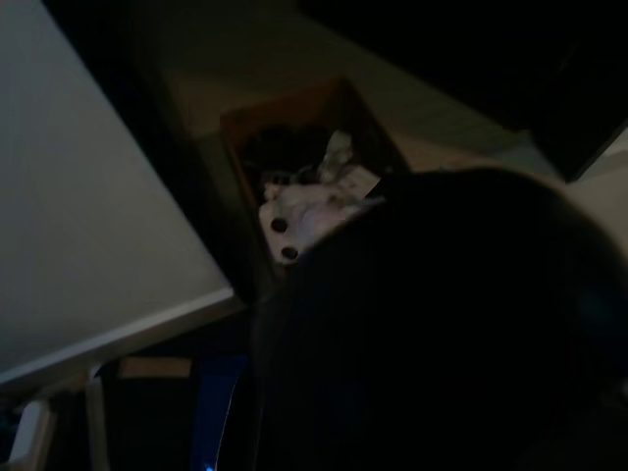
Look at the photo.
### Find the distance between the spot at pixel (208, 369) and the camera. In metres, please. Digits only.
0.74

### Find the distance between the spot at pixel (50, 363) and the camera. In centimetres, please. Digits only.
71

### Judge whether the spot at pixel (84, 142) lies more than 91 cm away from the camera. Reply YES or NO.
NO

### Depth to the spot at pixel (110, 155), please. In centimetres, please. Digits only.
39

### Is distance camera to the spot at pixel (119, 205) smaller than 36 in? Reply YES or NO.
YES

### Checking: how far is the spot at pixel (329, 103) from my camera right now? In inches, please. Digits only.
37

